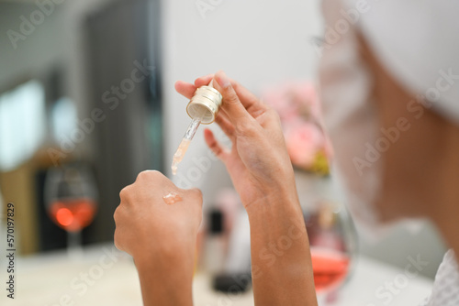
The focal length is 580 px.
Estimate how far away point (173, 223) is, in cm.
61.8
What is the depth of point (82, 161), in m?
1.29
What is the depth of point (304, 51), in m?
1.33
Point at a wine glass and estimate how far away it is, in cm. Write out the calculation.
Pixel: (71, 202)
Edge pixels: (68, 164), (76, 256)
Apparent span = √((76 - 68)² + (256 - 164)²) = 92 px
True span ≈ 18.9 cm
Distance = focal length × true span / apparent span = 580 × 18.9 / 92 = 119.2 cm
